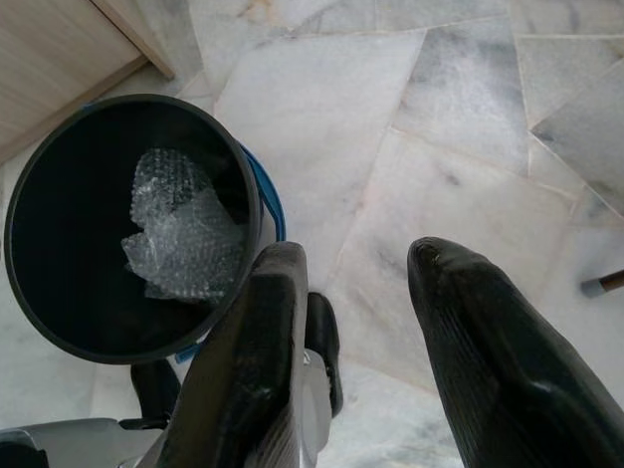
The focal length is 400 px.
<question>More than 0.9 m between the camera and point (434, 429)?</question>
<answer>No</answer>
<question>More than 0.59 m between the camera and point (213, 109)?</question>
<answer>Yes</answer>
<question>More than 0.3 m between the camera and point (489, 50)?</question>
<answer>Yes</answer>
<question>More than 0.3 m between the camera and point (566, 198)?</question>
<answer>Yes</answer>
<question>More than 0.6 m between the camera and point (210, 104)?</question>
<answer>Yes</answer>
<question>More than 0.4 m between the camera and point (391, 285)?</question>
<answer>Yes</answer>
